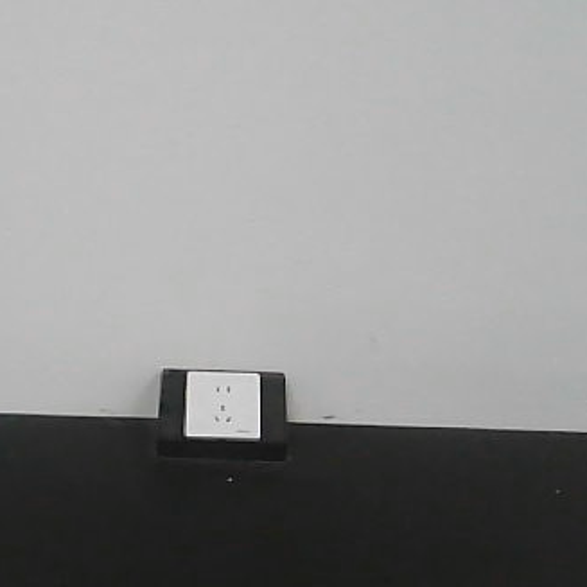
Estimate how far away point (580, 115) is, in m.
0.914
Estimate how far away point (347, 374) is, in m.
1.040
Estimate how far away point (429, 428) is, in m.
1.059
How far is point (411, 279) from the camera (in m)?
0.989
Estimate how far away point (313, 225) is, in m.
0.967
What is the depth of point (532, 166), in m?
0.938
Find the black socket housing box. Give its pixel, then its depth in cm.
(275, 440), 99.0 cm
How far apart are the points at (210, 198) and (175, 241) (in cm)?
6.4
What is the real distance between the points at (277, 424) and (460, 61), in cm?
42.5
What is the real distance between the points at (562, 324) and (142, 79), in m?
0.547
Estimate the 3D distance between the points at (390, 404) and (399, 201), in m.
0.244
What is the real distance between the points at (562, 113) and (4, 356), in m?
0.669
